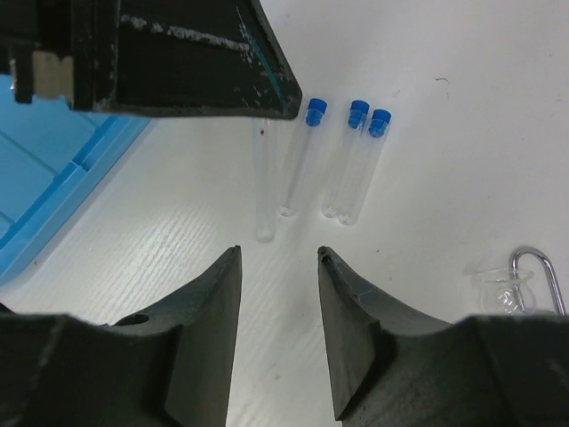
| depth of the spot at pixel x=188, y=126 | 245mm. |
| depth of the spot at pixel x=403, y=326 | 67mm. |
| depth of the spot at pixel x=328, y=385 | 228mm. |
